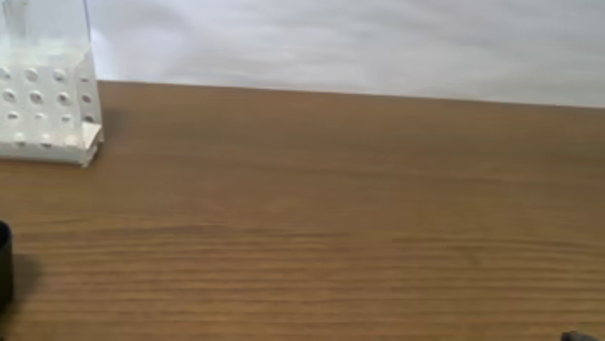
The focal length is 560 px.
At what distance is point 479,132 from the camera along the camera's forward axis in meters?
0.577

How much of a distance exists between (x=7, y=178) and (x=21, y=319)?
0.167m

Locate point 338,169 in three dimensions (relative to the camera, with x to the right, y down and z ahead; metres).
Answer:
(0.031, 0.000, 0.492)

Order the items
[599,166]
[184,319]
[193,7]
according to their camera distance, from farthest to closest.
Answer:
[193,7] → [599,166] → [184,319]

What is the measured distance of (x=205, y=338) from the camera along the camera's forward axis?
12.43 inches

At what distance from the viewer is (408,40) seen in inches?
24.09

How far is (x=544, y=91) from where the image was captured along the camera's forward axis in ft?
2.118

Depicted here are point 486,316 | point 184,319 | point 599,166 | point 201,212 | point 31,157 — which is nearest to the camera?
point 184,319

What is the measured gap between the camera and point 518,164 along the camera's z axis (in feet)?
1.726

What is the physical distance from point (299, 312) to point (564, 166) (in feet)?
1.063

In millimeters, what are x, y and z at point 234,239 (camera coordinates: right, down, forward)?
(-49, 50, 398)

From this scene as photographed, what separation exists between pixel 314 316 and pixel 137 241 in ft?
0.454

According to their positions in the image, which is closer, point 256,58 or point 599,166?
point 599,166

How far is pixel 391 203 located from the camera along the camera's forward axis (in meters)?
0.453

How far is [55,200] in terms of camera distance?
422 mm

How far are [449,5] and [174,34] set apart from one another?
0.956 ft

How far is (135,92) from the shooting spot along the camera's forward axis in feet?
1.968

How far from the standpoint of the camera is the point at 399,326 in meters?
0.337

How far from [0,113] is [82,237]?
0.475ft

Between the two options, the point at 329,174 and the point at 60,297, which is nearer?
the point at 60,297

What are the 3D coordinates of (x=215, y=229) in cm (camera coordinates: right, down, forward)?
(-6.4, 4.3, 40.6)

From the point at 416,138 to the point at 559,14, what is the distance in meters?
0.210

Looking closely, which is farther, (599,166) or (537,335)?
(599,166)
